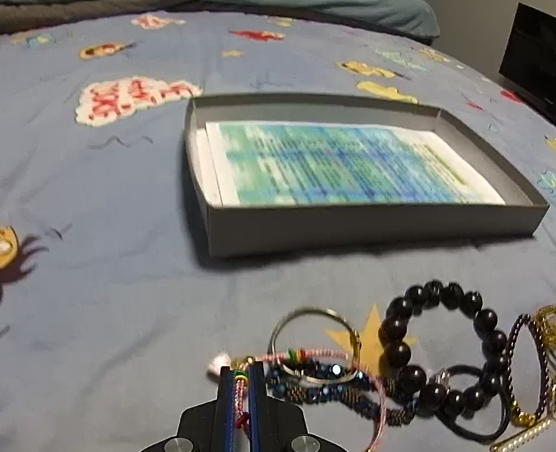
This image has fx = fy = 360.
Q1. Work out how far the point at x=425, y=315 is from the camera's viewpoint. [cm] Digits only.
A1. 19

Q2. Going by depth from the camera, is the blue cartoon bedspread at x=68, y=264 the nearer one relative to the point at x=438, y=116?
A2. yes

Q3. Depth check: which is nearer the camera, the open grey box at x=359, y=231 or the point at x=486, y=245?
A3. open grey box at x=359, y=231

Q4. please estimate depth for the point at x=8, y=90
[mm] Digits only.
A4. 398

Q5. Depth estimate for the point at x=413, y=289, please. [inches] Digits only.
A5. 8

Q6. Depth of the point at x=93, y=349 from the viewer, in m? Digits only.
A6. 0.14

